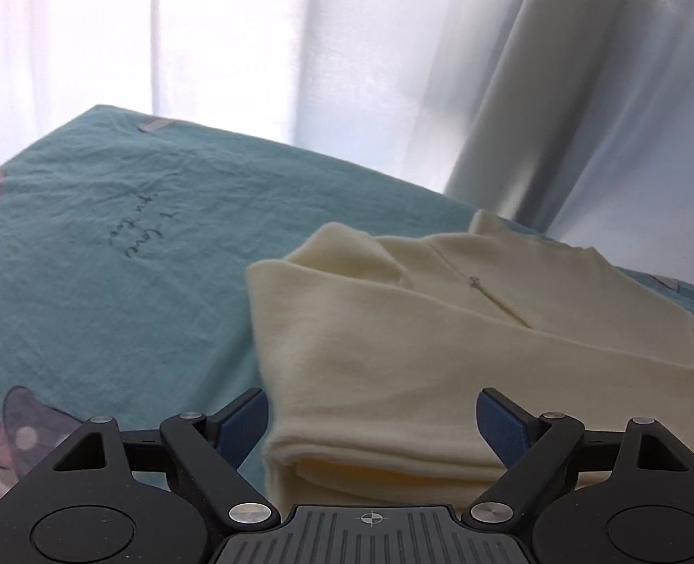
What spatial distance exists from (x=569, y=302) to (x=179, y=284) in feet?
0.960

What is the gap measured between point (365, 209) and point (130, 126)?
0.315 m

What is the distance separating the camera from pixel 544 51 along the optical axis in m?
0.295

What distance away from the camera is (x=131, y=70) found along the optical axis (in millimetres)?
415

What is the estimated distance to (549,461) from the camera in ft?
0.234

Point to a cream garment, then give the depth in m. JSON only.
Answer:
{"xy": [424, 339], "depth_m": 0.224}

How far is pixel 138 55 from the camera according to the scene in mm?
399

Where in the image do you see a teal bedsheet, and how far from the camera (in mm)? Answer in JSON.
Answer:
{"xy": [95, 262], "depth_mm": 260}

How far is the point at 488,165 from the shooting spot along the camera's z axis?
0.394 metres

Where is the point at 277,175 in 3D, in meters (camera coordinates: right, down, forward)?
(-0.063, -0.097, 0.359)

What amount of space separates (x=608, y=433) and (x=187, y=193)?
1.120 ft

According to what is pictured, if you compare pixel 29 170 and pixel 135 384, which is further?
pixel 29 170

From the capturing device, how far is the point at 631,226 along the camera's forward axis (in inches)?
16.25

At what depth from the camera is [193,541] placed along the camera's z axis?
0.050 meters

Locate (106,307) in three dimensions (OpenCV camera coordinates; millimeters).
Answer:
(-158, 16, 233)

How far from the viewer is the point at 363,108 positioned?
0.406 meters

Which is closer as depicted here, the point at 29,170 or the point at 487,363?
the point at 487,363

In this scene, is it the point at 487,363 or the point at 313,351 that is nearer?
the point at 313,351

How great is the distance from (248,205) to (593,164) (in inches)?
14.35
